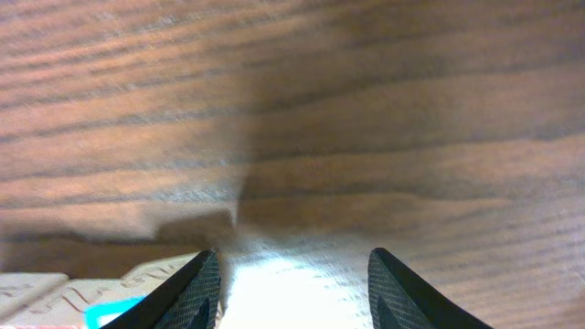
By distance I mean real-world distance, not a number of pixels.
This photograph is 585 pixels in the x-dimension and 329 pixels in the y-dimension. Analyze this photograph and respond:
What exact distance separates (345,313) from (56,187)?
4.91 inches

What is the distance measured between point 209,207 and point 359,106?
0.068 meters

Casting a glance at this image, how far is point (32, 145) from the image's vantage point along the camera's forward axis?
0.116 m

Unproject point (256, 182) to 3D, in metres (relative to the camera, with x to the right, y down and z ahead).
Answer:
(-0.013, 0.007, 0.113)

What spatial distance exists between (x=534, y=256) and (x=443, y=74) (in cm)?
7.6

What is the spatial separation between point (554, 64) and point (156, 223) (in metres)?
0.158

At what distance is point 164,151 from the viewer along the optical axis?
0.114 m

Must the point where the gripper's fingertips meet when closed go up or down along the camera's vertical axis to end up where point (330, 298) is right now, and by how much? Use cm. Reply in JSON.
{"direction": "down", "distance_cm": 1.8}

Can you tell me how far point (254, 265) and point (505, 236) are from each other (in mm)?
95

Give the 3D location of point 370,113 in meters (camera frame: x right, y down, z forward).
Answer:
(0.030, -0.018, 0.109)

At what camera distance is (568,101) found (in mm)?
105

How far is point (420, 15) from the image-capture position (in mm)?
105

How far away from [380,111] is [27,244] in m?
0.150

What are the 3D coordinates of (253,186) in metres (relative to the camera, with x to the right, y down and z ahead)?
(-0.014, 0.009, 0.113)

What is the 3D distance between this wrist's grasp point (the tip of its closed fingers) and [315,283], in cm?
2.5

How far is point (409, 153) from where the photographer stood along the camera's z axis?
109 millimetres

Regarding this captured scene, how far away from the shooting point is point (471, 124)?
10.7 cm

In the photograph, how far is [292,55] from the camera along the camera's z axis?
109 mm

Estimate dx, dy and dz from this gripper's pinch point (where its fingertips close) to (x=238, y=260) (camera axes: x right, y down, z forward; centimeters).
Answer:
(-2.0, 0.3, 2.1)

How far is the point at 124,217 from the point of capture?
0.117m

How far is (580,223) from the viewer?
0.354ft

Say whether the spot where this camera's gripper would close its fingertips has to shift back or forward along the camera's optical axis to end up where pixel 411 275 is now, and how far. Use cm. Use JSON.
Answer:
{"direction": "back", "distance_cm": 2.2}
